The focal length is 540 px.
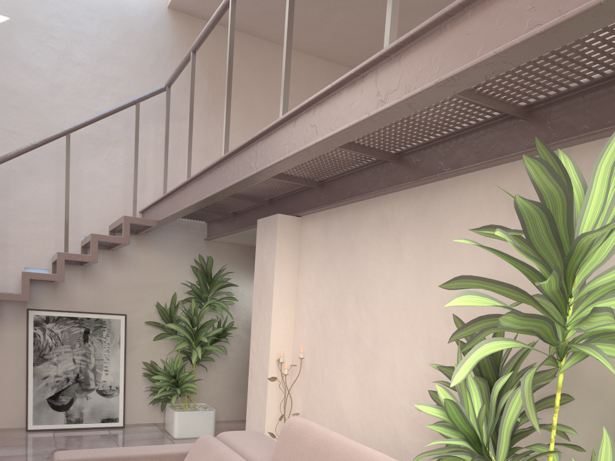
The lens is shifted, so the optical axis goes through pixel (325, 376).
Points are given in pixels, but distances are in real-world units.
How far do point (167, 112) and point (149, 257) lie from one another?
1.53 meters

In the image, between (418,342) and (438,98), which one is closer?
(438,98)

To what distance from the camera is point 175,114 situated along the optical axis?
222 inches

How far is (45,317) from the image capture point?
5229 mm

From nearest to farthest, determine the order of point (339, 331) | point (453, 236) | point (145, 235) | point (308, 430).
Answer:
1. point (308, 430)
2. point (453, 236)
3. point (339, 331)
4. point (145, 235)

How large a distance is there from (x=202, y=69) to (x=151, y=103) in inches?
26.8

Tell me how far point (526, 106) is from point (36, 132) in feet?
15.5

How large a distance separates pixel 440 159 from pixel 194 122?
4015mm

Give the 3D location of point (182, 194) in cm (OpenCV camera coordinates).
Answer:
(-111, -140, 420)

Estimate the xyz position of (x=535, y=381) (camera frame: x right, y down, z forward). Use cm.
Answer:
(71, 2, 183)

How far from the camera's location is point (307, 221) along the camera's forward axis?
389 cm

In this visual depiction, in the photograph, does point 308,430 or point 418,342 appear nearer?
point 308,430

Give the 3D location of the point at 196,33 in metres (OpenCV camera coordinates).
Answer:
(-1.34, -3.54, 5.63)

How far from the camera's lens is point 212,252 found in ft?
19.8

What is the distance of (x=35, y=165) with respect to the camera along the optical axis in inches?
201

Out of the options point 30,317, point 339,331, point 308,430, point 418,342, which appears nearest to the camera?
point 308,430

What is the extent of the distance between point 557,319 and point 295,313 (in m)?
2.75

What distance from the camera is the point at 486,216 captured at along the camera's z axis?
2.39m

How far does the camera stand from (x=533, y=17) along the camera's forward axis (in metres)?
1.31

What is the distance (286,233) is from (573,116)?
229cm

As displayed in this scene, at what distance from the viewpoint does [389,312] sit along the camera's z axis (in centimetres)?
302

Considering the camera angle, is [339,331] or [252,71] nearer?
[339,331]

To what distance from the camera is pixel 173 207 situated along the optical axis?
4447 millimetres
